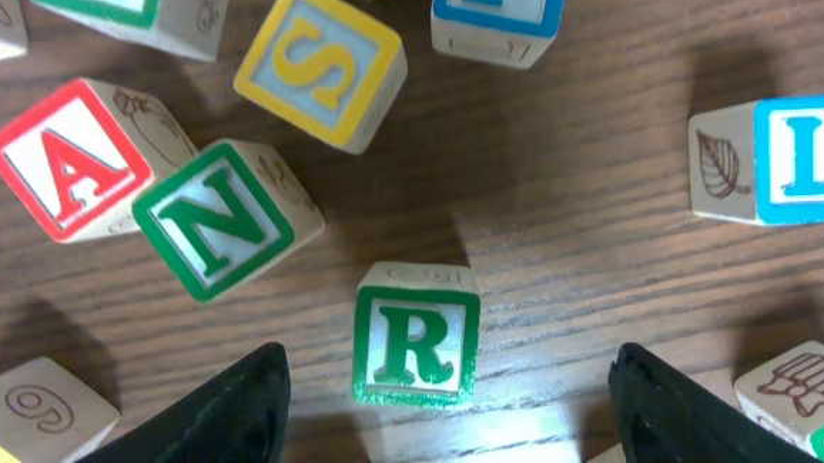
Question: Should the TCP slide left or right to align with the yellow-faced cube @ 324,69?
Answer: Left.

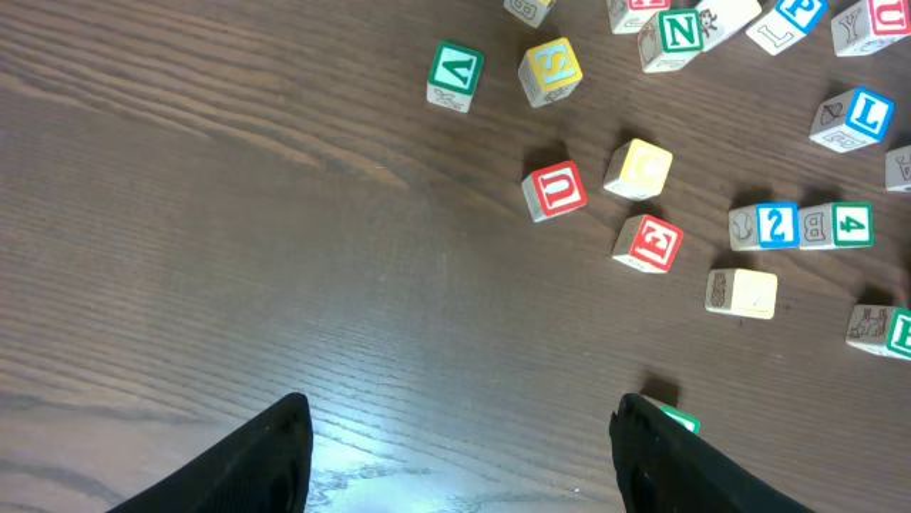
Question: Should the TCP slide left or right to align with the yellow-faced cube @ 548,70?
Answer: Right.

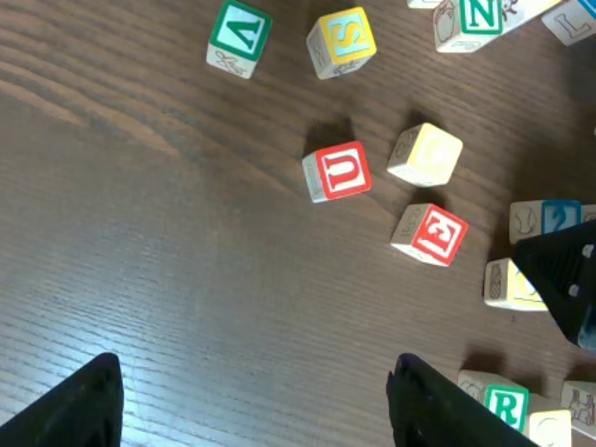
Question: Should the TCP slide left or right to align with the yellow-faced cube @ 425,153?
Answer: Right.

